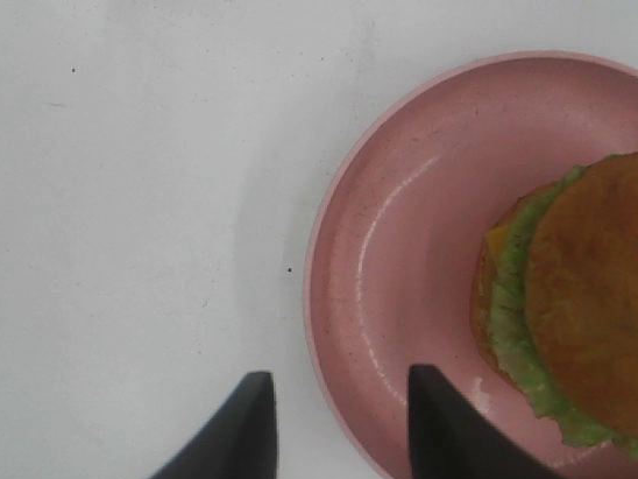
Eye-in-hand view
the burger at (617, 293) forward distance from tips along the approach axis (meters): 0.07
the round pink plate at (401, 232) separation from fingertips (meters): 0.16
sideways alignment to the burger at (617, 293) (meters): right: 0.09
